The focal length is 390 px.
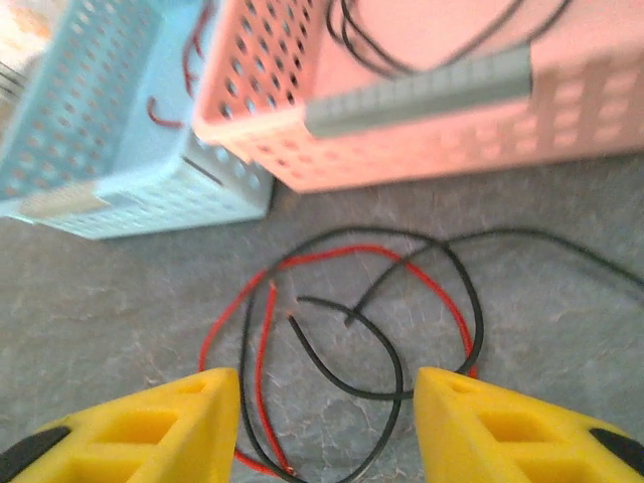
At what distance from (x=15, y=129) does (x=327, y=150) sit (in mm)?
267

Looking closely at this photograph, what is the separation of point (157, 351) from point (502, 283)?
21.7 centimetres

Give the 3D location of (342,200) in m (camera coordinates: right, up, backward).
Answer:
(0.010, 0.022, -0.234)

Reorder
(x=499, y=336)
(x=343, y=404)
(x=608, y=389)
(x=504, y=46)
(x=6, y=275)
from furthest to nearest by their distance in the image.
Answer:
(x=6, y=275)
(x=504, y=46)
(x=343, y=404)
(x=499, y=336)
(x=608, y=389)

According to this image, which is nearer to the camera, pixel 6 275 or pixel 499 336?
pixel 499 336

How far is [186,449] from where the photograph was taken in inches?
2.41

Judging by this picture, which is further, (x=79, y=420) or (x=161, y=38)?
(x=161, y=38)

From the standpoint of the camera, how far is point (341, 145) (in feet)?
0.609

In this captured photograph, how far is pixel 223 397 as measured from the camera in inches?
3.16

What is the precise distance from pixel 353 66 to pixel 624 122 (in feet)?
0.546

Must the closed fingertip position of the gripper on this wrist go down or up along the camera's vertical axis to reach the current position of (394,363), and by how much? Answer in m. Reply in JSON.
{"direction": "down", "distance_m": 0.023}

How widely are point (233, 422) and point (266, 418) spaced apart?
129 mm

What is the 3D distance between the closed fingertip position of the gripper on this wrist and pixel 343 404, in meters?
0.108

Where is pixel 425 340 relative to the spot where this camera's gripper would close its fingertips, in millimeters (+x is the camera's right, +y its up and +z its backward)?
(46, -13, -90)

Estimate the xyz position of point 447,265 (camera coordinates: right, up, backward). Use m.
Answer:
(0.059, -0.013, -0.192)

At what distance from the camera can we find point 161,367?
0.835 feet

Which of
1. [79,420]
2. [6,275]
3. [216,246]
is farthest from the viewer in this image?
[6,275]

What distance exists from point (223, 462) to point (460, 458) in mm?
48

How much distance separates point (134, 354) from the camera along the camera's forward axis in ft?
0.889

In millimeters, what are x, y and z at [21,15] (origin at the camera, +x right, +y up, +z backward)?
(-428, 313, -550)

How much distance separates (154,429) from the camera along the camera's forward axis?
0.233ft

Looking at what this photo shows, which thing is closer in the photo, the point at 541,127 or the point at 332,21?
the point at 541,127

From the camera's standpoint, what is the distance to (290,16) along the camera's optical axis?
0.878 ft

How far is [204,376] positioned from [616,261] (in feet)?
0.539

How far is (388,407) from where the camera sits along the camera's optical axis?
0.181 m

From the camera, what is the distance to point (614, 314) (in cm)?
15.3

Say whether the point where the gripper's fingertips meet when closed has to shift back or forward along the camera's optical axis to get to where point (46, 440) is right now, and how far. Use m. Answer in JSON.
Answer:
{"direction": "back", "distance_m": 0.033}
